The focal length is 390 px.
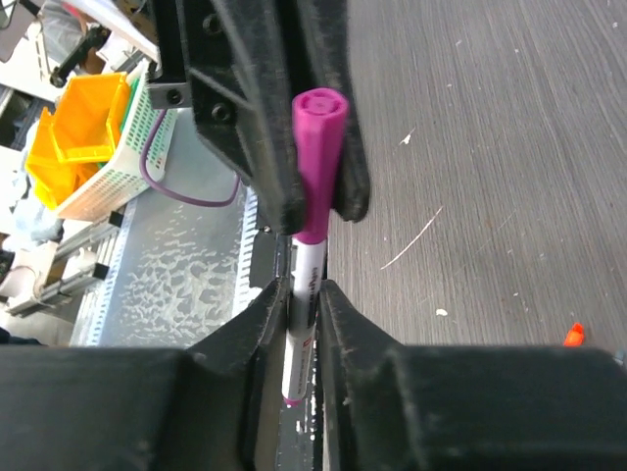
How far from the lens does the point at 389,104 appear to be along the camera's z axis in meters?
0.441

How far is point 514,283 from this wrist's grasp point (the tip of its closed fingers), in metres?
0.209

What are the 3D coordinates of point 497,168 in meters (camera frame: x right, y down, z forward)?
(0.163, -0.062, 0.329)

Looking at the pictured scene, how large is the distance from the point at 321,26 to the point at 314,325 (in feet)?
0.306

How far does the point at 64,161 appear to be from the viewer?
2.360ft

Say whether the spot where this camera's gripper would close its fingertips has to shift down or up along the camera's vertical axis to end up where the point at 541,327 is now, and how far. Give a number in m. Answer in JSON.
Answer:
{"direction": "down", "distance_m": 0.043}

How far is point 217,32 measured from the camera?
12.9cm

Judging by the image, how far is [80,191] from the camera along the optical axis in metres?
0.727

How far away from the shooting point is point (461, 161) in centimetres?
35.4

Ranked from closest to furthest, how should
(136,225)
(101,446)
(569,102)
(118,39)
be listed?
(101,446) → (569,102) → (136,225) → (118,39)

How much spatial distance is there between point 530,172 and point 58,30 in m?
1.553

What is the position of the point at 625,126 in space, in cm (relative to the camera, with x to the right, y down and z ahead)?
(23.3, -8.3, 28.0)

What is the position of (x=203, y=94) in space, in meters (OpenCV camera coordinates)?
(-0.038, -0.052, 0.138)

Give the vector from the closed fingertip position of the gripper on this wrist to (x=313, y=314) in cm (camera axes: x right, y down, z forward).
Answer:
(0.4, 0.7, -1.9)

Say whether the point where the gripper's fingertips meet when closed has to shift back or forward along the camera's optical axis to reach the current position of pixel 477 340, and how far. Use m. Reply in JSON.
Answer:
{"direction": "forward", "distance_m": 0.137}

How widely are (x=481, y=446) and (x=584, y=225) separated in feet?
1.002

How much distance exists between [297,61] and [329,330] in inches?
2.89

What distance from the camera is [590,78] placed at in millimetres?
309

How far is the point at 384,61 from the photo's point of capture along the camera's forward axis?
47.6 cm

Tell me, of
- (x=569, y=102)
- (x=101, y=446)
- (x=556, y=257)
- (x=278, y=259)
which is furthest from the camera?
(x=278, y=259)

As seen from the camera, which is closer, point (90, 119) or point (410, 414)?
point (410, 414)

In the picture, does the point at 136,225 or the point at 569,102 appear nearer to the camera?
the point at 569,102

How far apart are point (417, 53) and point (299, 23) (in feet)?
1.292

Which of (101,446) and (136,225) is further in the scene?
(136,225)

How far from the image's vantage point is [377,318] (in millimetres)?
346

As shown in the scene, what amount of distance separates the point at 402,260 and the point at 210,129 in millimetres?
251

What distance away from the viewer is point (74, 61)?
1283 mm
